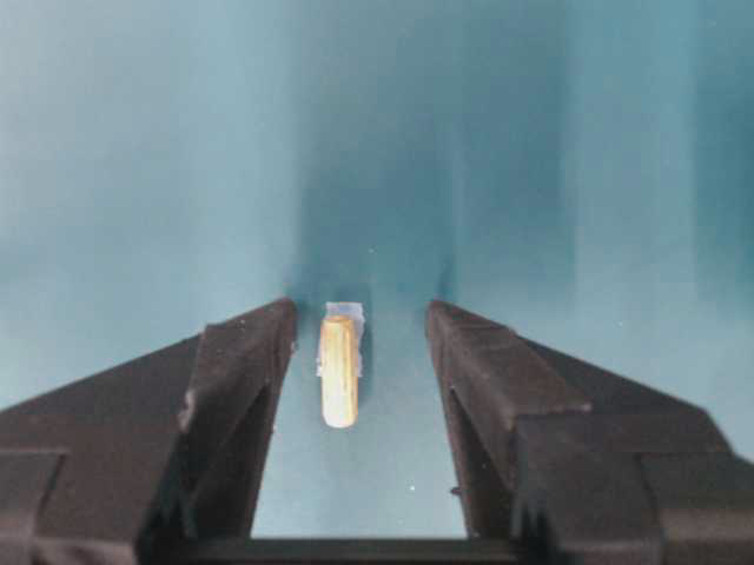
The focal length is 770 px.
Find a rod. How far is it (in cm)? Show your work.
Location: (339, 371)
Edge pixels: (339, 316), (339, 427)
Size in the image = 427 − 316 = 111 px
True size ≈ 2.6 cm
Depth = focal length × true size / size in the image = 770 × 2.6 / 111 = 18.0 cm
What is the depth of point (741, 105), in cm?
16.8
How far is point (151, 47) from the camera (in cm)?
16.6
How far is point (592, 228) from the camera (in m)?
0.17
